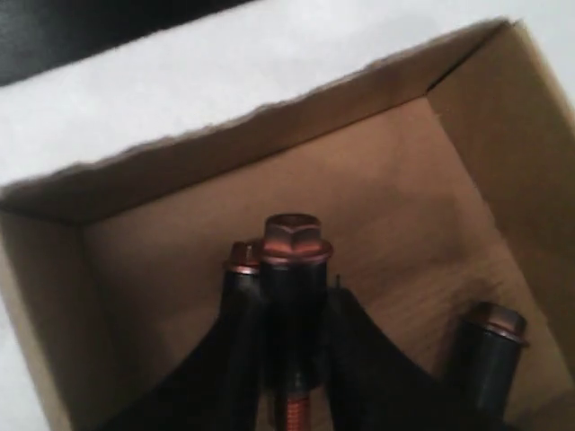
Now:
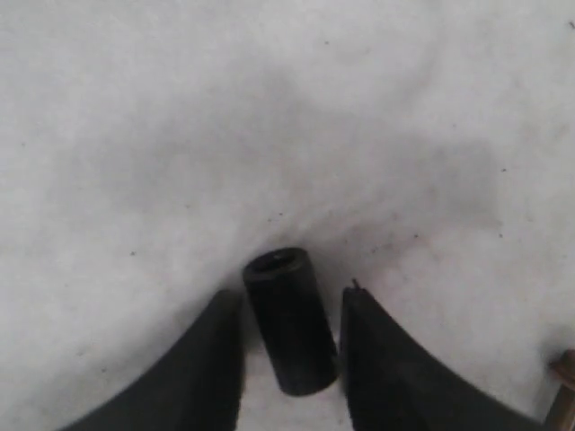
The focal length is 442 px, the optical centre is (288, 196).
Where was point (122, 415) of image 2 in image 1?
on the gripper
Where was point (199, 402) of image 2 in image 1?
on the gripper
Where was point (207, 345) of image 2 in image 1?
on the gripper
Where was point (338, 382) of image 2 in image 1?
on the gripper
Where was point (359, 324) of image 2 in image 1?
on the gripper
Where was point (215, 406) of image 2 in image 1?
on the gripper
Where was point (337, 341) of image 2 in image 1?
on the gripper
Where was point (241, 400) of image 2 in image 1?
on the gripper
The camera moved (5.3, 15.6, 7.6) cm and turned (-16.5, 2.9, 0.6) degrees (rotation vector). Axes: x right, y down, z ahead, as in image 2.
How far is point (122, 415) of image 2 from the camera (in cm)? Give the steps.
In image 1: it moves with the camera, so can't triangulate
Depth by eye ≈ 6.4 cm
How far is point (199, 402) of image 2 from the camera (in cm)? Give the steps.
In image 1: it moves with the camera, so can't triangulate
Depth by eye ≈ 6.8 cm
